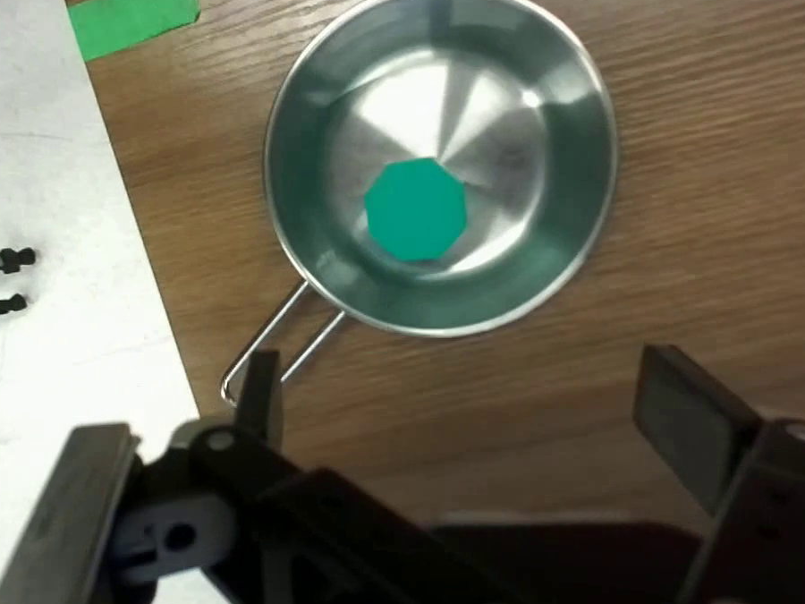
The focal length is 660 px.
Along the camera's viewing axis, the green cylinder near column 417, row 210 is 11.4 inches out.
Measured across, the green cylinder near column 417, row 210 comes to 1.7 inches.
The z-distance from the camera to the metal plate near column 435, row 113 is 11.1 inches.
